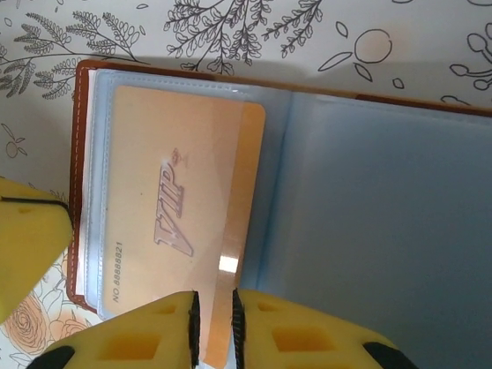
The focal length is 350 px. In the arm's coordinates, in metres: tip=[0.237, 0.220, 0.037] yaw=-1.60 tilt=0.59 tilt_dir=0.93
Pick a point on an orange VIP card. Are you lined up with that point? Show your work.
Orange VIP card: pixel (175, 184)
Where the gripper would land: (236, 287)
Error right in the picture ~ -0.021 m
Error up in the picture ~ 0.031 m
Picture right, in the arm's axes = (cos(yaw), sin(yaw)) = (cos(-1.60), sin(-1.60)) = (-0.029, -1.000)
Picture up, in the arm's axes = (-sin(yaw), cos(yaw)) = (1.000, -0.029)
Move = error right * picture right + error up * picture up = -0.021 * (-0.029, -1.000) + 0.031 * (1.000, -0.029) = (0.032, 0.020) m
Goal = tip + move = (0.237, 0.220) + (0.032, 0.020) = (0.269, 0.240) m
Distance to move = sqrt(0.032**2 + 0.020**2) = 0.038 m
Lined up (within 0.02 m)? 0.038 >= 0.02, so no
